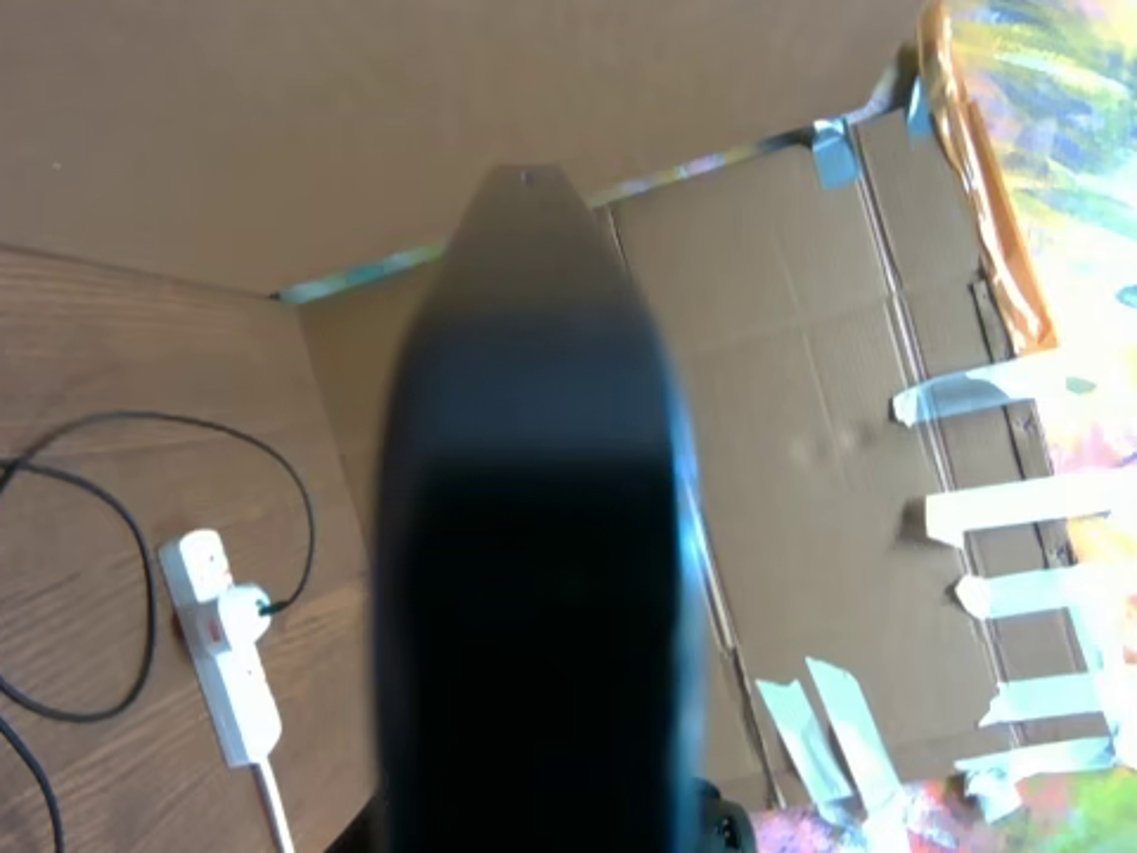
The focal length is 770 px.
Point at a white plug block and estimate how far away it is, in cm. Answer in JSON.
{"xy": [216, 605], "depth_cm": 64.9}
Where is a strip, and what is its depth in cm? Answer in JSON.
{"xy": [1086, 494], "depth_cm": 91.2}
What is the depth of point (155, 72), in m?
0.438
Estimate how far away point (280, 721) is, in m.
0.718
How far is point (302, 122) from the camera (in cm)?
54.9
